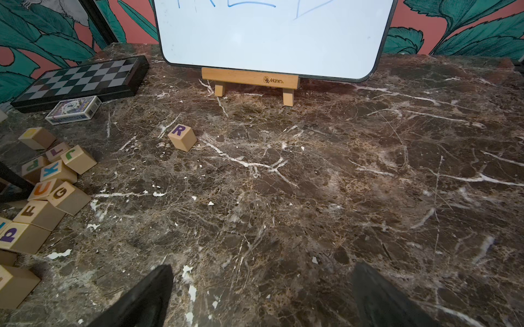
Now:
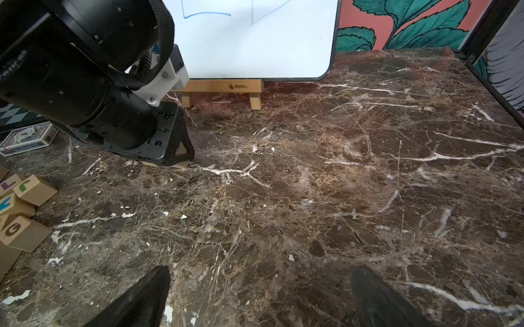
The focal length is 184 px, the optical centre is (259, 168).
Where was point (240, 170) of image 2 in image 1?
[268, 166]
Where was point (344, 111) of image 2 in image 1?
[381, 118]
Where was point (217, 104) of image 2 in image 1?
[249, 96]
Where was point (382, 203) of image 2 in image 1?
[415, 220]
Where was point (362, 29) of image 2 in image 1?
[409, 31]
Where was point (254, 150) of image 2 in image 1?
[283, 147]
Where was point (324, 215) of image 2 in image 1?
[352, 223]
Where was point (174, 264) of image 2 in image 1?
[200, 247]
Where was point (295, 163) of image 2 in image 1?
[325, 165]
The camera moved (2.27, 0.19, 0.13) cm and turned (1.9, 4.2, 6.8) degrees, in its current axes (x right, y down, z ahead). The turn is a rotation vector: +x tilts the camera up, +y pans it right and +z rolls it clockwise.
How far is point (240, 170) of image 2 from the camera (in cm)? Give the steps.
In image 1: (268, 166)
Lens distortion: small
With the camera's turn undone = (268, 166) rotated by (-1.9, -4.2, -6.8) degrees = (255, 172)
Disparity in x = 255 - 240 = 15 px
Pixels from centre = 255 - 259 = -4 px
Depth = (focal length * move right - pixels from centre * move ahead) / disparity = (184 * 2.27 - (-4) * 0.13) / 15 = (417.68 - (-0.52)) / 15 = 418.2 / 15 = 27.9 cm
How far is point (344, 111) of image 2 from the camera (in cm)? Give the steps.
In image 1: (381, 118)
Lens distortion: small
With the camera's turn undone = (381, 118) rotated by (-1.9, -4.2, -6.8) degrees = (356, 114)
Disparity in x = 356 - 344 = 12 px
Pixels from centre = 356 - 259 = 97 px
Depth = (focal length * move right - pixels from centre * move ahead) / disparity = (184 * 2.27 - 97 * 0.13) / 12 = (417.68 - 12.61) / 12 = 405.07 / 12 = 33.8 cm
